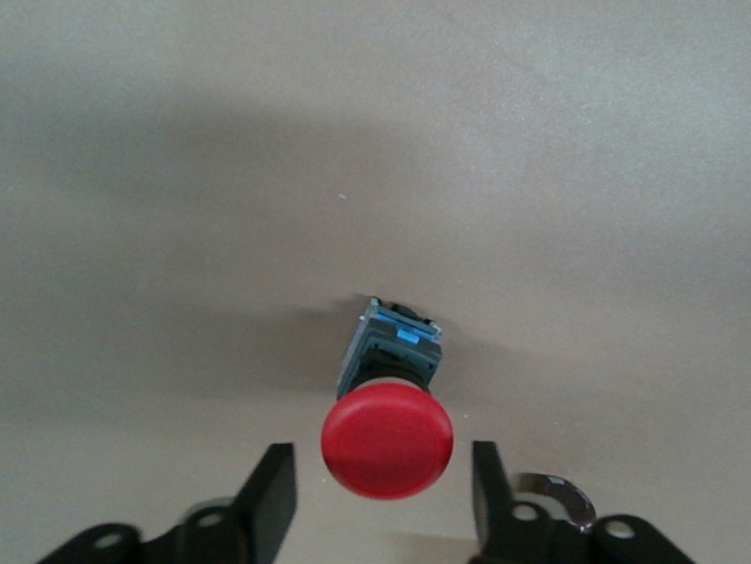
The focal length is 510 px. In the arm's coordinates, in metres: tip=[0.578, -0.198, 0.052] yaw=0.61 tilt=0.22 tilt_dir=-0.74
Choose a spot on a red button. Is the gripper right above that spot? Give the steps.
Red button: pixel (387, 435)
Where the gripper would land: (383, 468)
Error right in the image ≈ 0.002 m
Error up in the image ≈ 0.020 m
Image right, in the arm's axes = (cos(yaw), sin(yaw)) = (cos(0.61), sin(0.61)) = (0.820, 0.573)
Image up, in the arm's axes = (-sin(yaw), cos(yaw)) = (-0.573, 0.820)
Move = error right × image right + error up × image up = 0.002 × (0.820, 0.573) + 0.020 × (-0.573, 0.820) = (-0.010, 0.018) m
New position = tip + move = (0.578, -0.198) + (-0.010, 0.018) = (0.568, -0.180) m
Length of the move = √((-0.010)² + 0.018²) = 0.021 m
Lined up (within 0.02 m)? 0.021 ≥ 0.02, so no
